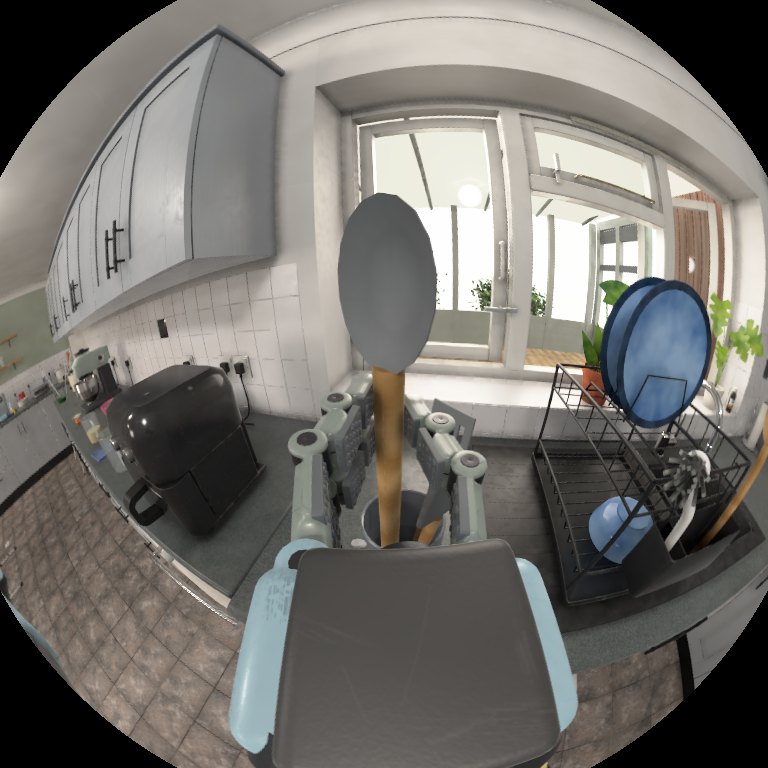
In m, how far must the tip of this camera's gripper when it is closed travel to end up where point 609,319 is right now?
0.43

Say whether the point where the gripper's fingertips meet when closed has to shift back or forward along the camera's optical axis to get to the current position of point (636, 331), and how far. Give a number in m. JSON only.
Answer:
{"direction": "forward", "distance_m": 0.119}

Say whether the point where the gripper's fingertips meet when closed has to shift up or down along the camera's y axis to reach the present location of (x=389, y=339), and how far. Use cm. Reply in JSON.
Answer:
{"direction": "up", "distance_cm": 3.8}

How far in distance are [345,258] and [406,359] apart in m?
0.06

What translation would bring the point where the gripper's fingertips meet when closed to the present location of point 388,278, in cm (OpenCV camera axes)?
(-0.1, -6.5, -3.3)

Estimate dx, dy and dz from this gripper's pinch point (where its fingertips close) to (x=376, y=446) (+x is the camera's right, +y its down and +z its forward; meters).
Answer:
(-0.007, 0.018, 0.003)

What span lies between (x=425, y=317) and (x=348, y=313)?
0.136 ft

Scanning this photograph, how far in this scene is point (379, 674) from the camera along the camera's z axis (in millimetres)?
16

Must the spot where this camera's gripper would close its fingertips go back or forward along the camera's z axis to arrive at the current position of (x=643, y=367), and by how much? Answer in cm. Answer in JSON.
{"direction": "forward", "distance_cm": 13.8}

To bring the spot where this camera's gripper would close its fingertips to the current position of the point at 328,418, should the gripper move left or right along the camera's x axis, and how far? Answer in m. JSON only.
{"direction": "left", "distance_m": 0.025}

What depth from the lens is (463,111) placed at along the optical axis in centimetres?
51.2

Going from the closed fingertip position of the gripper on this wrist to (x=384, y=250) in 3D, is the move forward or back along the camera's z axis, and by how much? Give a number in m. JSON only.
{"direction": "back", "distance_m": 0.039}

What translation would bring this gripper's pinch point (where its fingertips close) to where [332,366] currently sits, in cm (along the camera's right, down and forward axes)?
(-16.5, -7.3, 67.1)

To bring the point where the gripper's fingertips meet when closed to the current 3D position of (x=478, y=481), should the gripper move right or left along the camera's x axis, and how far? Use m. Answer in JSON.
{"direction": "right", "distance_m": 0.034}

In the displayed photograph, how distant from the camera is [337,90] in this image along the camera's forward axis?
438mm

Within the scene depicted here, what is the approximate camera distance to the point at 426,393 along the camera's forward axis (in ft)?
2.55

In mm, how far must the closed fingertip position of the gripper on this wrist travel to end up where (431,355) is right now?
837

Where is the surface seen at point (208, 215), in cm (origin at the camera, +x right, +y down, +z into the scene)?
(-38.0, -36.5, 39.7)

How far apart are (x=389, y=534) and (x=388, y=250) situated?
0.20 m

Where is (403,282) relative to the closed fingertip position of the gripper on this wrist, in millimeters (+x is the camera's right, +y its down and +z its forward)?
(6, -61, -37)
